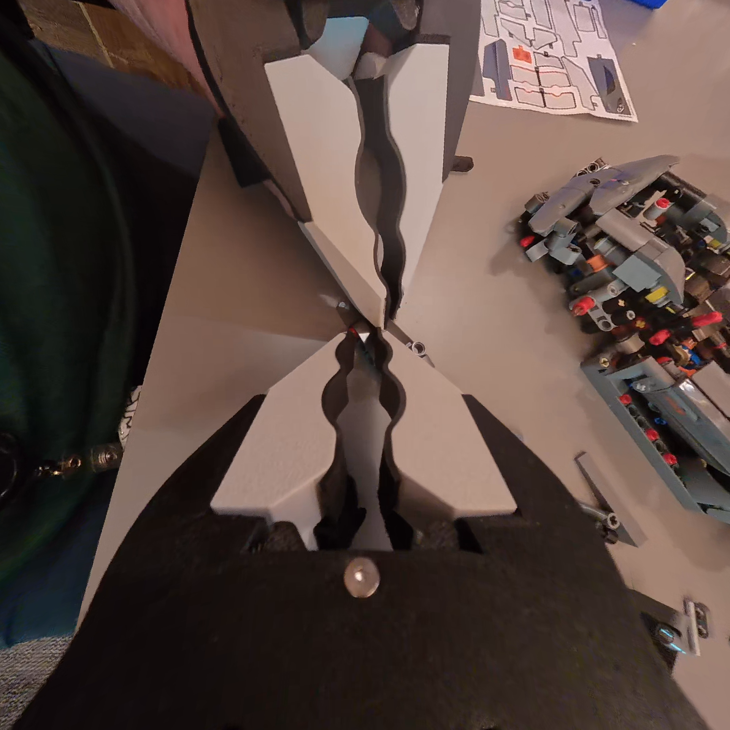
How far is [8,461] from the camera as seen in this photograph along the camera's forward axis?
0.104m

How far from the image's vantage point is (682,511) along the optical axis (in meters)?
0.175

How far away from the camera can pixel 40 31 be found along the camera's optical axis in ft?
1.817

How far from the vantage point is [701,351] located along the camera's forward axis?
0.166 meters

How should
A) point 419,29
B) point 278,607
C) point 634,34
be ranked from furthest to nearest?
point 634,34 > point 419,29 > point 278,607

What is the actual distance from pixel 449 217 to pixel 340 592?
0.194 m

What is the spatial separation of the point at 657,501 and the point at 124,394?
0.928ft

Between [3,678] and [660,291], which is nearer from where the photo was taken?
[660,291]

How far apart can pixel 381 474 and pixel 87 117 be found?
22.2 centimetres

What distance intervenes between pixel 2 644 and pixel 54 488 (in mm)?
155

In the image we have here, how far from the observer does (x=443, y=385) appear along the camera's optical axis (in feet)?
0.324

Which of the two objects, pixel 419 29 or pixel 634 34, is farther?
pixel 634 34

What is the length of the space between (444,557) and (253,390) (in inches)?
4.51

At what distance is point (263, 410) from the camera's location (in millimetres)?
88

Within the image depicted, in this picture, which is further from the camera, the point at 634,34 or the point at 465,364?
the point at 634,34

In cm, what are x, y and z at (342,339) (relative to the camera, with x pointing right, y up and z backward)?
(-0.9, 1.0, -12.2)

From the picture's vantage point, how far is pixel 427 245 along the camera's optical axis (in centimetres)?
17.9

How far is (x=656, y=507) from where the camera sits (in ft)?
0.565

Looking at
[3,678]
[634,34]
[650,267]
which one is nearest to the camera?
[650,267]

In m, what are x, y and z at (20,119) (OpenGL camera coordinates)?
(-0.125, 0.089, -0.111)

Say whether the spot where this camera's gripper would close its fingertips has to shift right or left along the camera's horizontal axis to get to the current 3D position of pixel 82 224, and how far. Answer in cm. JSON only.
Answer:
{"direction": "left", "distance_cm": 11.5}

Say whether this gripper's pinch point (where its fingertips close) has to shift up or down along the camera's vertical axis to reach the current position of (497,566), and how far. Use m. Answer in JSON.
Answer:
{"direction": "down", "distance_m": 0.048}

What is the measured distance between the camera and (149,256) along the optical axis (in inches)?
5.77

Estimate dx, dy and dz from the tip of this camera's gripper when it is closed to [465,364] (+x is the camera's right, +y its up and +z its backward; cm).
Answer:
(5.4, -1.5, -1.5)

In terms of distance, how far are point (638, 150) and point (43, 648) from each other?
1229 millimetres

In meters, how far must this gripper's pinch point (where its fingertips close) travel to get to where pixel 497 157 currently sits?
0.158

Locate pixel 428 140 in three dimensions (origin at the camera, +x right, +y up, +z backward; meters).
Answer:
(0.023, 0.083, -0.112)
